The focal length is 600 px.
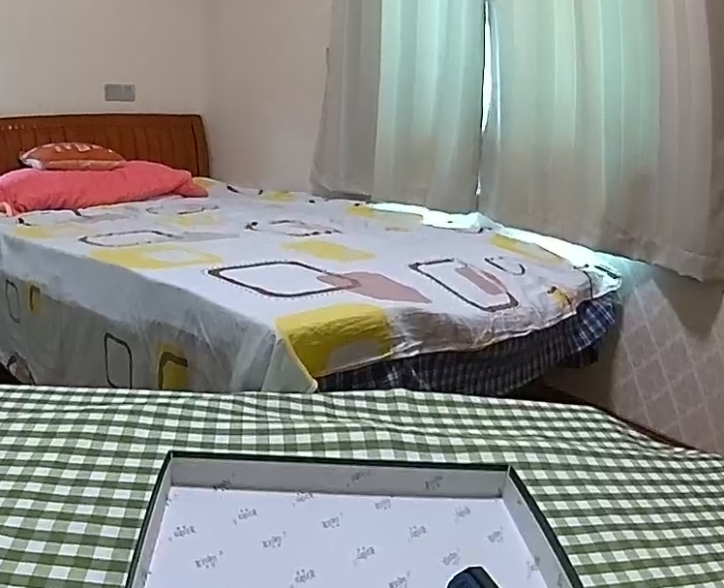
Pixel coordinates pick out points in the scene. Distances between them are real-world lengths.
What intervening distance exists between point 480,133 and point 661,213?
2.338 ft

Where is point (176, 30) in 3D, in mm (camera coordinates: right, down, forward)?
(-883, -1446, 2881)

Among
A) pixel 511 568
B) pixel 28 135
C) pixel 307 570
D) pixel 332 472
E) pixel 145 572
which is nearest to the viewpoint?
pixel 145 572

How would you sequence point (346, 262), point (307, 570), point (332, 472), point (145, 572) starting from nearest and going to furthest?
point (145, 572), point (307, 570), point (332, 472), point (346, 262)

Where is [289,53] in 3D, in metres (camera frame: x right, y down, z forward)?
(-0.276, -1.141, 2.664)

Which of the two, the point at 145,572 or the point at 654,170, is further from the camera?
the point at 654,170

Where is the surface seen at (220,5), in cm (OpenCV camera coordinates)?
(-64.4, -156.9, 288.1)

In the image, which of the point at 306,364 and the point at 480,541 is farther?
the point at 306,364

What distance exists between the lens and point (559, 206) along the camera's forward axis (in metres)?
1.879

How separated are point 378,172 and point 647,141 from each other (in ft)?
3.377

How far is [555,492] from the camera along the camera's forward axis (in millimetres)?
582

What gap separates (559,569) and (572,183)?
1615 millimetres

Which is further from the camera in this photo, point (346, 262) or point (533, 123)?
point (533, 123)

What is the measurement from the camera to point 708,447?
1.689 m

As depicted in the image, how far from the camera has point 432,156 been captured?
85.19 inches

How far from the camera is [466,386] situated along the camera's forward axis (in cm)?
118.5

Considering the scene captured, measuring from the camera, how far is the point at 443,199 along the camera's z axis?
84.84 inches

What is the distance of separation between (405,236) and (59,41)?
1930 millimetres

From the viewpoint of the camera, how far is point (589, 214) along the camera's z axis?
1803mm

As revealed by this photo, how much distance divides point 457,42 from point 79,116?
1718 millimetres

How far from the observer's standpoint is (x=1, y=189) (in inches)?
78.67

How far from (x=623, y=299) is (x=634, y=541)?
1.491 metres

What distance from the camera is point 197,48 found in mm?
3003
